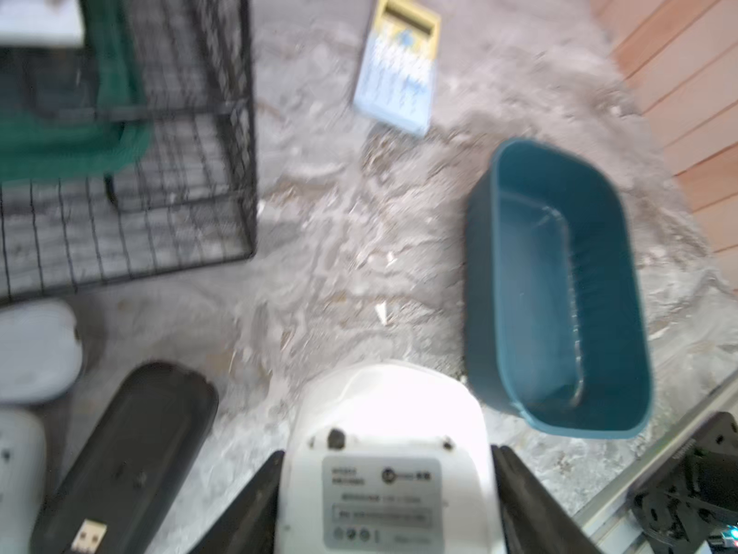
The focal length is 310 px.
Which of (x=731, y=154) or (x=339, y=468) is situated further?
(x=731, y=154)

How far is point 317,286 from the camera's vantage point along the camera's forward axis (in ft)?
0.851

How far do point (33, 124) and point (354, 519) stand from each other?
0.172 metres

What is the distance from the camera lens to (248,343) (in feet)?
0.770

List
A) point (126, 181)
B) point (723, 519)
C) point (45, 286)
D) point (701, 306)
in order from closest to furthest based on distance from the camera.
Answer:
1. point (45, 286)
2. point (126, 181)
3. point (723, 519)
4. point (701, 306)

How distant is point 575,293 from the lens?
331 mm

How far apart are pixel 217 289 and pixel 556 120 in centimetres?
45.7

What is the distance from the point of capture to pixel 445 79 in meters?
0.368

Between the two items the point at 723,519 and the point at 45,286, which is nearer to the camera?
the point at 45,286

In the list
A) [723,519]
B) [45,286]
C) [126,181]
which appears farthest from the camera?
[723,519]

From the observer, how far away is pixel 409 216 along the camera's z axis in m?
0.302

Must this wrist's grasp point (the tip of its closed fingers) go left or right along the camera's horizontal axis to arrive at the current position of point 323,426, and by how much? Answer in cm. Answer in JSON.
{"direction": "left", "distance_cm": 1.7}

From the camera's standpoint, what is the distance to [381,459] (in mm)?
66

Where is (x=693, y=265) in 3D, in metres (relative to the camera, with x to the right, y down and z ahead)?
(0.470, -0.016, 0.415)

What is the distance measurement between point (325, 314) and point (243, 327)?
61 mm

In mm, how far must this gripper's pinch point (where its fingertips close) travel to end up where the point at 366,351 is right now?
162

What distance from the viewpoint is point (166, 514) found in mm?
191

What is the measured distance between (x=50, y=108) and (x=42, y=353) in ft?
0.427

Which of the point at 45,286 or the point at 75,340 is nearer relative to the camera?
the point at 75,340

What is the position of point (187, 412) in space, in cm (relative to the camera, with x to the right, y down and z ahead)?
(-11.0, 7.8, 19.8)

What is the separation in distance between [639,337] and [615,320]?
2.6 cm

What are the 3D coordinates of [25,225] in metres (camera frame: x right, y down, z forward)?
(-0.222, -0.032, 0.219)

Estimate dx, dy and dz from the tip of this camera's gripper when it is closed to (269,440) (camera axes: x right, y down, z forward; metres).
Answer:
(-0.076, 0.056, 0.129)

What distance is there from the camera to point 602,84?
46.9 centimetres

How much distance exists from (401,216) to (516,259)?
0.440 ft

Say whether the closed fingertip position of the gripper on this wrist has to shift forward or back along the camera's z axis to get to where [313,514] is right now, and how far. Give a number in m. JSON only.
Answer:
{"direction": "back", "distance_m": 0.030}

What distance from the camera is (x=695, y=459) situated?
303mm
